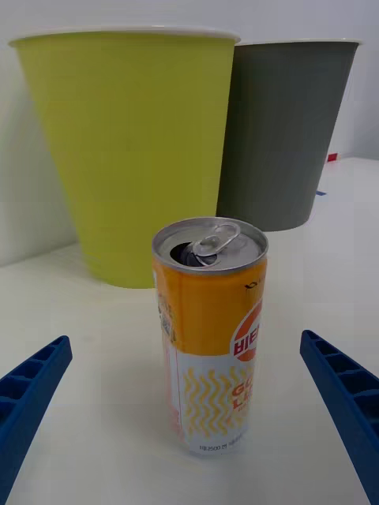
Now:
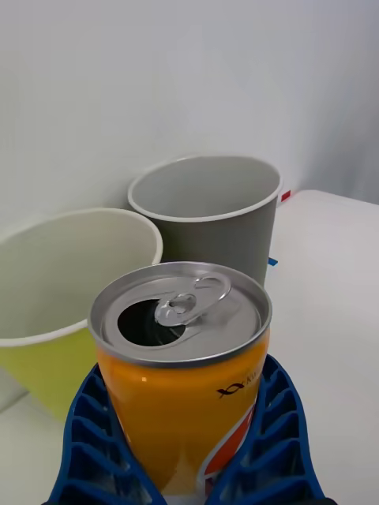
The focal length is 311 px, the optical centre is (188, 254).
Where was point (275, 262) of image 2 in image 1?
[324, 193]
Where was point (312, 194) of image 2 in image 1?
[360, 160]
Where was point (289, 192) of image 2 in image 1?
[336, 154]
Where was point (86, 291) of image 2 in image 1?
hidden
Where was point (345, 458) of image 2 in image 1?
out of view
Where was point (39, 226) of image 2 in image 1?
hidden
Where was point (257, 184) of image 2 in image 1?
hidden
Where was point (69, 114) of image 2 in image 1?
out of view
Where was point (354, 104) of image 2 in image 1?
out of view
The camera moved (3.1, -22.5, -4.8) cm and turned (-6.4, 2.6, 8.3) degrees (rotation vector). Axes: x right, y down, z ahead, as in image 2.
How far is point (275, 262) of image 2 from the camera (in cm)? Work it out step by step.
In image 1: (324, 193)
Lens distortion: small
Without the rotation = (324, 193) rotated by (6.4, -2.6, -8.3) degrees = (299, 139)
Shift in y = 139 - 262 = -123 px
Pixels from centre = 139 - 254 = -115 px
Depth = (focal length * move down - pixels from centre * move ahead) / shift = (311 * (-22.5) - (-115) * (-4.8)) / (-123) = (-6997.5 - 552) / (-123) = -7549.5 / (-123) = 61.4 cm
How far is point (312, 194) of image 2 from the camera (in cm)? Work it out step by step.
In image 1: (360, 160)
Lens distortion: small
Without the rotation = (360, 160) rotated by (6.4, -2.6, -8.3) degrees = (331, 100)
Shift in y = 100 - 194 = -94 px
Pixels from centre = 100 - 254 = -154 px
Depth = (focal length * move down - pixels from centre * move ahead) / shift = (311 * (-22.5) - (-154) * (-4.8)) / (-94) = (-6997.5 - 739.2) / (-94) = -7736.7 / (-94) = 82.3 cm
